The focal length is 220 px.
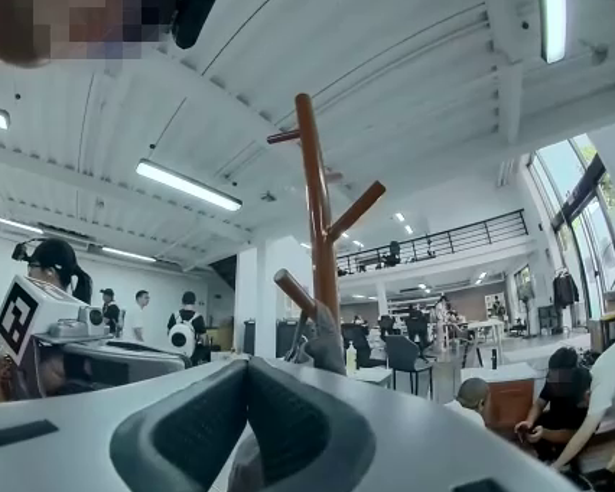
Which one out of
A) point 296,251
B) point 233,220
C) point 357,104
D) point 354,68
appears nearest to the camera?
point 354,68

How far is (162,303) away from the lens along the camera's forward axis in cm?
342.1

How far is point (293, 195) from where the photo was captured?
116.00 inches

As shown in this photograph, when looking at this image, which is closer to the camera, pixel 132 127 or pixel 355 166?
pixel 132 127

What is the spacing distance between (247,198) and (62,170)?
2510 millimetres

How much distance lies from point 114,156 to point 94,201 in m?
1.273

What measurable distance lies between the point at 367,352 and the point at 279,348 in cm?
132.3

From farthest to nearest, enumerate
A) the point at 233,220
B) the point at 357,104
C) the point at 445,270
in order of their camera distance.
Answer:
the point at 445,270, the point at 233,220, the point at 357,104

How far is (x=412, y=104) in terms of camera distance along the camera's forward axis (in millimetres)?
1713

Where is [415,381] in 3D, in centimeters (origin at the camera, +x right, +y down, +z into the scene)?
(128.3, 149.6, 223.0)

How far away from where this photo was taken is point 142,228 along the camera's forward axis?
129.50 inches

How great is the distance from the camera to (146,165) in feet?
4.960

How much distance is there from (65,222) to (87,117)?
2754mm

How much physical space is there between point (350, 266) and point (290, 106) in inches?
201.24

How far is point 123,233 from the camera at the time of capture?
3130 mm

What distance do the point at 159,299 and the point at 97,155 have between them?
2.817 metres

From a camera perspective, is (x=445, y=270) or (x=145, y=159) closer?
(x=145, y=159)

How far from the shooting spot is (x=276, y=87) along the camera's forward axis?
147.3 centimetres

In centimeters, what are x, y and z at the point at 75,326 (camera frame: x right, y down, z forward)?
(-20.6, 7.6, 12.1)

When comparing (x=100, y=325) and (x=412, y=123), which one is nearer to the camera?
(x=100, y=325)

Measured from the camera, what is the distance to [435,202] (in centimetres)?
456.9

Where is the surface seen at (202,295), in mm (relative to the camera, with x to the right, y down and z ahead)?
(-2037, 986, 3907)

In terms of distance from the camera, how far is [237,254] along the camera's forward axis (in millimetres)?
3777
